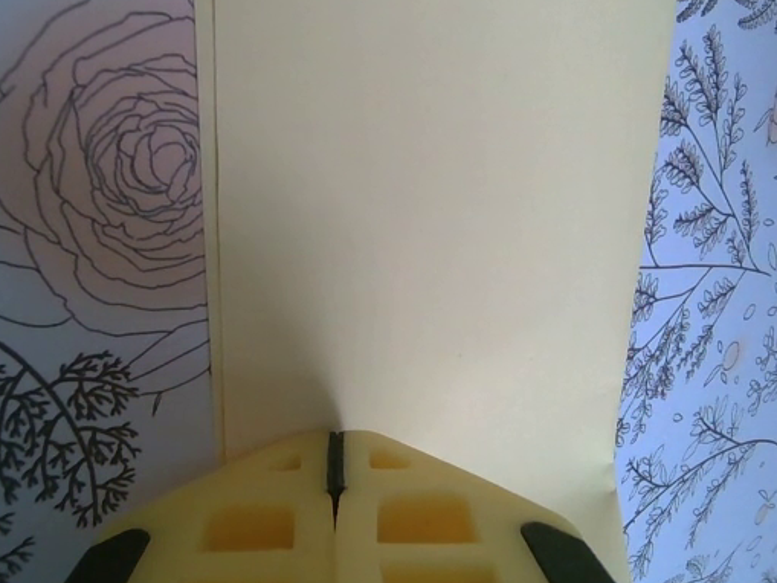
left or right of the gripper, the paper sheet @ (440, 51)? Right
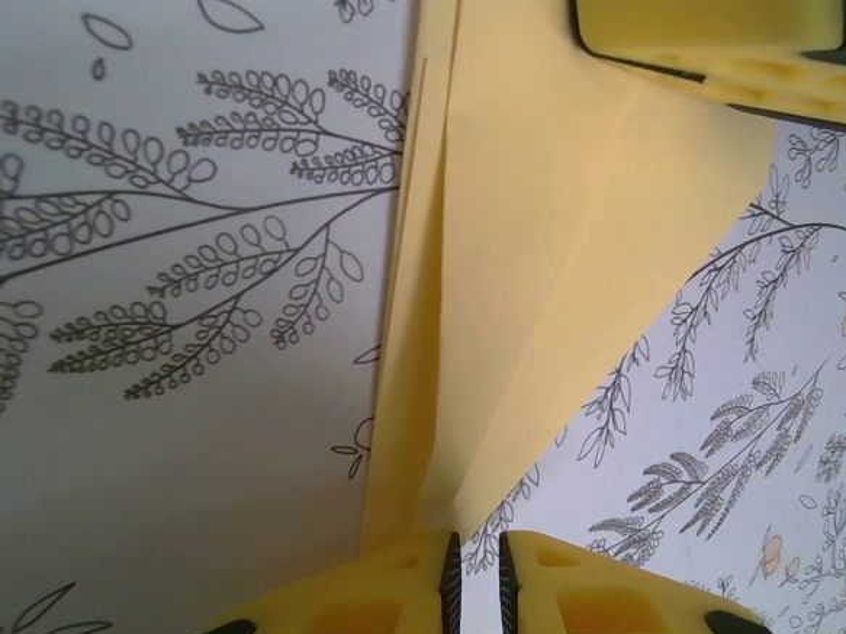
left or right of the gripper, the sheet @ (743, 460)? Right
